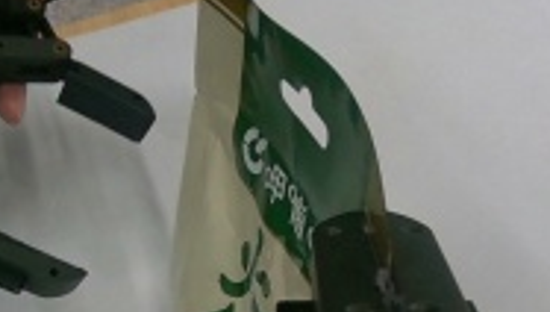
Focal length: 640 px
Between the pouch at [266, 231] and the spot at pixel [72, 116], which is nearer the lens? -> The pouch at [266, 231]
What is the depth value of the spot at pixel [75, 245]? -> 0.297 m
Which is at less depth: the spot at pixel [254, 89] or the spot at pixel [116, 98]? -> The spot at pixel [254, 89]
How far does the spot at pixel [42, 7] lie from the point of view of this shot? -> 0.281 m
